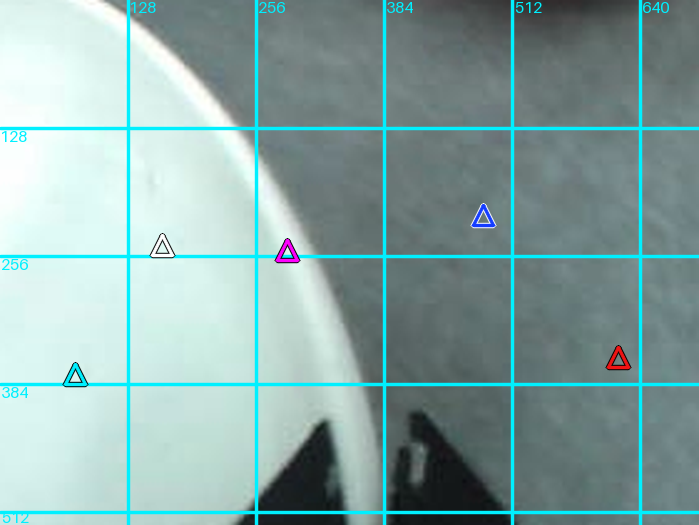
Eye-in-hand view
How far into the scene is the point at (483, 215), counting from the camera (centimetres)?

~18.0 cm

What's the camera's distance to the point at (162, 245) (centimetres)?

~15.4 cm

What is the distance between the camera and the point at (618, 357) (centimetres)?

~16.9 cm

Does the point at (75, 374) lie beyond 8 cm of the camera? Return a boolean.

true

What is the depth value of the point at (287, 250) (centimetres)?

~12.9 cm

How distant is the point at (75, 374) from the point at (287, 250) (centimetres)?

~5.1 cm

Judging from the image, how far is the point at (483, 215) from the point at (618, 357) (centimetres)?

~3.1 cm

